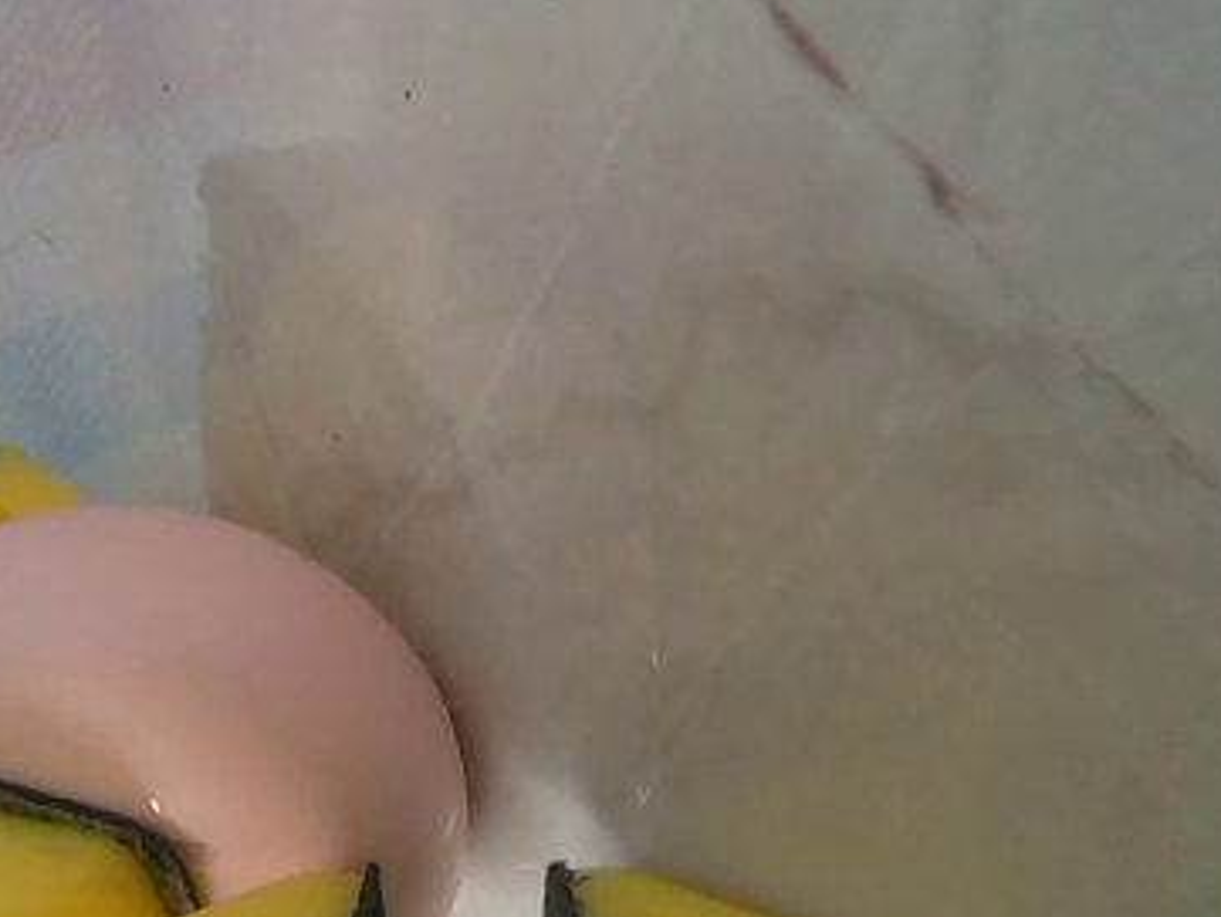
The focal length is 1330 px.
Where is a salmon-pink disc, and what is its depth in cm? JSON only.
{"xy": [153, 668], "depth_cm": 8.8}
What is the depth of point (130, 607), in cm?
9.1
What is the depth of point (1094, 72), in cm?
4.9
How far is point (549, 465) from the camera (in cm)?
8.3
